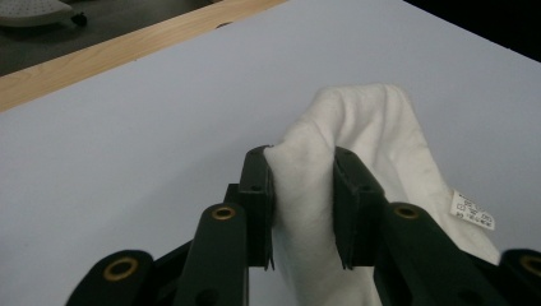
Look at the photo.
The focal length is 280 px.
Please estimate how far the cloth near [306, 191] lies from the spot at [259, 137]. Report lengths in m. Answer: Roughly 0.176 m in a straight line.
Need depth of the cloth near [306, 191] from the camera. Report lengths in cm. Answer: Looks like 9.1 cm.
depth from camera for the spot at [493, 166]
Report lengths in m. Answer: Maybe 0.254 m.
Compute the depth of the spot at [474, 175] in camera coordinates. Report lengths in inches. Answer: 9.7 in.
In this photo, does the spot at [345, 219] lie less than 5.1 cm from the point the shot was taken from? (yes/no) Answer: no
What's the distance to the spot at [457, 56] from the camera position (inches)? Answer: Approximately 13.9 in.
